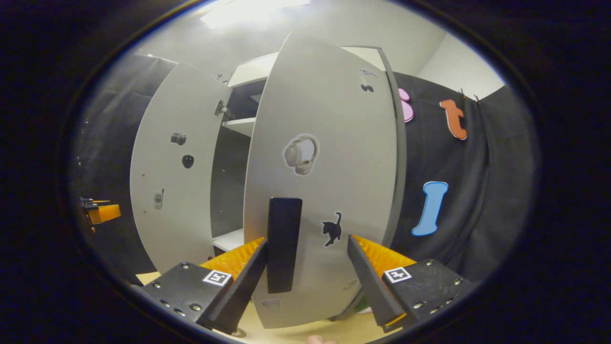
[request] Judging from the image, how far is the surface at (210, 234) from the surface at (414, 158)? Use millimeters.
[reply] about 860 mm
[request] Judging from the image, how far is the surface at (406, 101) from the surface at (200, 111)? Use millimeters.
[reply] about 860 mm
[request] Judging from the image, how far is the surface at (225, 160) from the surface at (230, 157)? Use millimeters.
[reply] about 29 mm
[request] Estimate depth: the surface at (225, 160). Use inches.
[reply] about 19.0 in
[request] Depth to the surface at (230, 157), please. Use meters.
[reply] about 0.506 m
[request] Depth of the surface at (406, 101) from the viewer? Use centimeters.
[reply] about 55.2 cm
